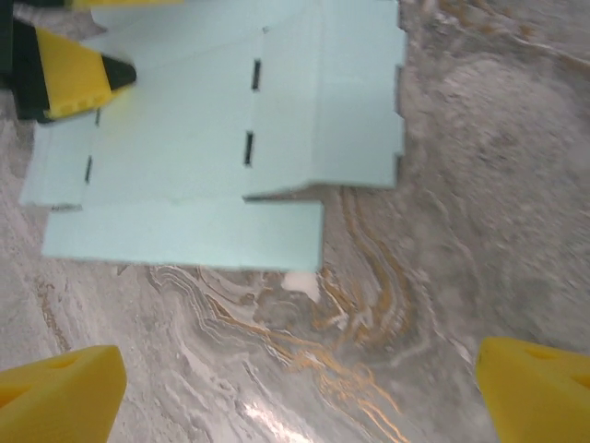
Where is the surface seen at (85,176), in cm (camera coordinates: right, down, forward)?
(-16.1, -3.4, 27.3)

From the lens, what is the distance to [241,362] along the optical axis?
0.19 m

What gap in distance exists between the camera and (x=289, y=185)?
0.19 m

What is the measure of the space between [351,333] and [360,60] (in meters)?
0.14

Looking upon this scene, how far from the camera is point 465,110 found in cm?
15.9

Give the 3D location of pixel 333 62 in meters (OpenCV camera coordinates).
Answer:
(0.020, -0.086, 0.193)

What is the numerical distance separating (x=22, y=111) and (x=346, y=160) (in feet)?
0.66

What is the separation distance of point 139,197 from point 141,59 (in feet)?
0.35

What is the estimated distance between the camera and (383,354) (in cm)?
15.7

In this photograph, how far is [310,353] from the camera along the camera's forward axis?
0.564 feet

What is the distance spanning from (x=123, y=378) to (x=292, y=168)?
12.8cm

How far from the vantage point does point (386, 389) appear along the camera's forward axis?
154mm

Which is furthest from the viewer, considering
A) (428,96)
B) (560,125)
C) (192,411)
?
(192,411)

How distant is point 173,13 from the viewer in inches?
10.14

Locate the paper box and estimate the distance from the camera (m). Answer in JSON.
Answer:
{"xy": [203, 138], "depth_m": 0.225}

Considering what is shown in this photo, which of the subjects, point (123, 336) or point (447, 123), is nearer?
point (447, 123)

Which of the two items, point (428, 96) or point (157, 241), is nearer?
point (428, 96)

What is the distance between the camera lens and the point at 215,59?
0.23 m
